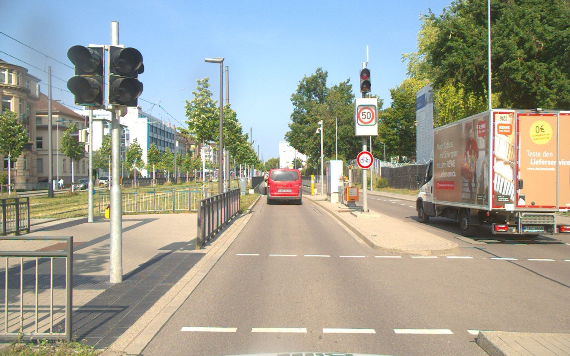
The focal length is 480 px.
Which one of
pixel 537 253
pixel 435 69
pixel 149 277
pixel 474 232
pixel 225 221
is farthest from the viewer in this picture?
pixel 435 69

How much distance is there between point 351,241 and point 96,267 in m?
5.75

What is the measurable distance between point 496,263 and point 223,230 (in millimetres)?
7135

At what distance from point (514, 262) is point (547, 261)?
797 millimetres

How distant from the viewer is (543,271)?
7.93 meters

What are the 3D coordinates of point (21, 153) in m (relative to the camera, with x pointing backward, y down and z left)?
(-31.81, -1.35, 17.78)

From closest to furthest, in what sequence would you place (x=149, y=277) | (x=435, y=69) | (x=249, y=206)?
(x=149, y=277) < (x=249, y=206) < (x=435, y=69)

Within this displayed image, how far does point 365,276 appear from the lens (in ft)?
23.8

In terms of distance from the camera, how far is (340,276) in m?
7.28

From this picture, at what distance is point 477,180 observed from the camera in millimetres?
11480

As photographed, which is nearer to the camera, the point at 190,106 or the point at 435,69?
the point at 190,106

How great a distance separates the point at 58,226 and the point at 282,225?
6.77 metres

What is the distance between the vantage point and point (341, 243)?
1097cm

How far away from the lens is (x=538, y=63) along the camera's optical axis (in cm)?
3015

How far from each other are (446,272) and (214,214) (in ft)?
19.4

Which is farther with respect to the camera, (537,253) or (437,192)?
(437,192)

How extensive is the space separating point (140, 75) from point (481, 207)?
852 cm

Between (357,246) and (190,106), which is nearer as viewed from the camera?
(357,246)

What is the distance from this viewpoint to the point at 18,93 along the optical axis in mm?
66116

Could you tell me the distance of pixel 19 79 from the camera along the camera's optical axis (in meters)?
66.9

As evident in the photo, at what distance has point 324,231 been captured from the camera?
1317 cm

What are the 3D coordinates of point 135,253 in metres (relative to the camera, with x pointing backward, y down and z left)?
(-9.20, 1.43, 2.96)

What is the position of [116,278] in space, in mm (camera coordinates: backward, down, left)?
(-6608, 1359, 2387)
